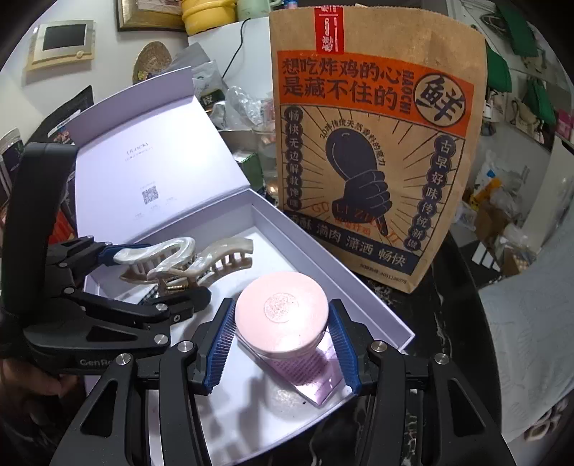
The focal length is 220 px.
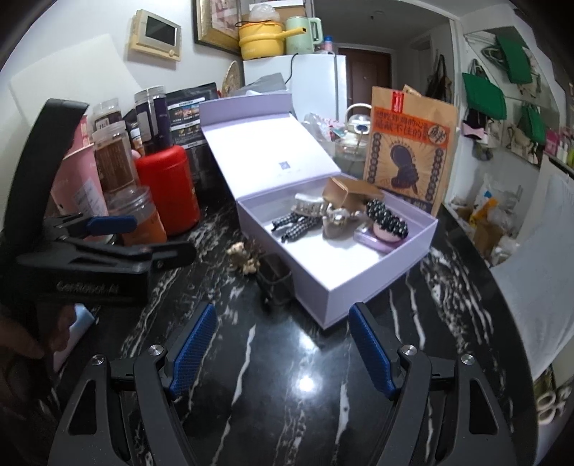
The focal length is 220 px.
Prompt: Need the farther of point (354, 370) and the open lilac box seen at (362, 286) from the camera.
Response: The open lilac box seen at (362, 286)

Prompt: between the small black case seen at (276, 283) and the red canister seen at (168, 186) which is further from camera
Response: The red canister

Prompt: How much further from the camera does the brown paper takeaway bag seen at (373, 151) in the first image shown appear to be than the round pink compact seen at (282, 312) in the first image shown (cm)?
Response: 2.9 centimetres

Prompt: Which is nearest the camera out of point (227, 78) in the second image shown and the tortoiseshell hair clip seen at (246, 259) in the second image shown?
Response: The tortoiseshell hair clip seen at (246, 259) in the second image shown

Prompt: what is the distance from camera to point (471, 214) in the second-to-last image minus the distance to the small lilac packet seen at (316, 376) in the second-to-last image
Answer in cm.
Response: 111.1 centimetres

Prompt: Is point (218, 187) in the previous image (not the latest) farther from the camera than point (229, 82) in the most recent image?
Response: No

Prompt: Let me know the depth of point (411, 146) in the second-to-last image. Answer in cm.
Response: 11.7 centimetres

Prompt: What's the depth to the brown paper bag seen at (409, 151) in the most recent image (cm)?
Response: 30.6 centimetres

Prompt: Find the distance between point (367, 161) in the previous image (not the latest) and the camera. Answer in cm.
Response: 14.4 centimetres

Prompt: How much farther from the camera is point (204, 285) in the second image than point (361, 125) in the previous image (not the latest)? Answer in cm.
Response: 14.9 centimetres

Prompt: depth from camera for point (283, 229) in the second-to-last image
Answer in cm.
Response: 21.4 centimetres

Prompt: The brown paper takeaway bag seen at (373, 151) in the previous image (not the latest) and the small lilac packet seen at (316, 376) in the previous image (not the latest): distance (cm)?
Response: 16.3 centimetres

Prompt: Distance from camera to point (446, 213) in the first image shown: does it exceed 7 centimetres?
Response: Yes

